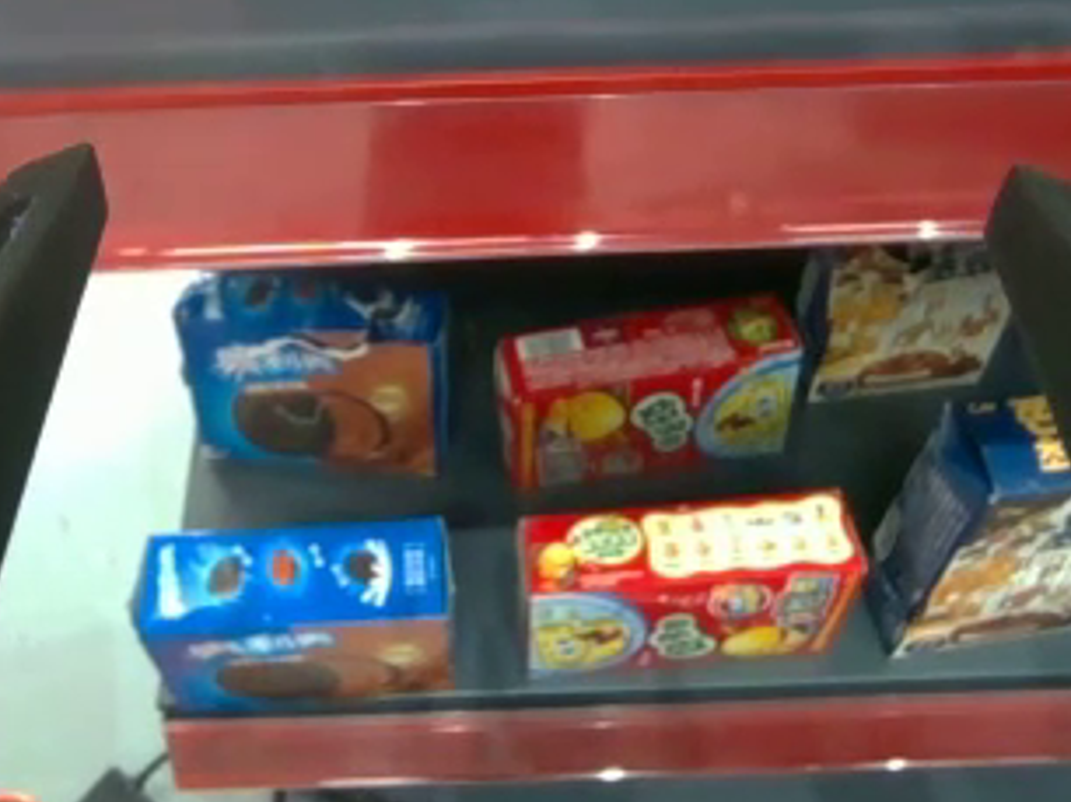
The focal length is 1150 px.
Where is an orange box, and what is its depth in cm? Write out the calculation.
Pixel: (684, 583)
Endpoints: (531, 596), (866, 568)
Apparent span = sqrt((866 - 531)^2 + (596 - 568)^2) = 336 px
True span ≈ 13.7 cm
Distance from the camera = focal length * true span / apparent span = 1150 * 13.7 / 336 = 46.9 cm
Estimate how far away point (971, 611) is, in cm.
47.9
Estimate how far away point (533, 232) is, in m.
0.236
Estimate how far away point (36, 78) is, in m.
0.226
